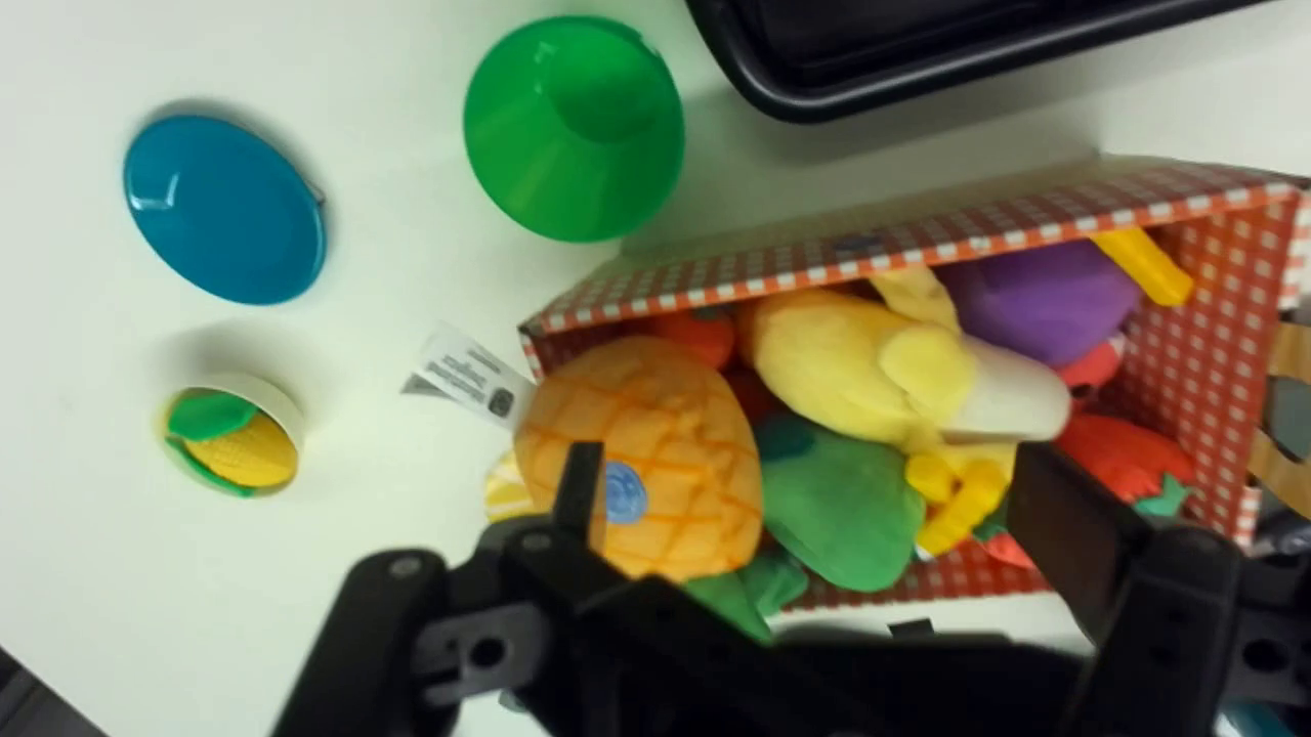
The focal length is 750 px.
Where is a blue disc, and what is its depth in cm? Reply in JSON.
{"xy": [220, 198], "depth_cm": 36.7}
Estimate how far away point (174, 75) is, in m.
0.339
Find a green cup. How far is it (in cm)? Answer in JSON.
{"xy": [571, 103], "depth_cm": 32.0}
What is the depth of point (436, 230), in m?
0.373
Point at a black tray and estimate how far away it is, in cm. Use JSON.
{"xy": [807, 83], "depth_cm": 29.7}
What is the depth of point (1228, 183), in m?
0.238
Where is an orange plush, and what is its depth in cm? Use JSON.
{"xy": [635, 397], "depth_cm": 25.3}
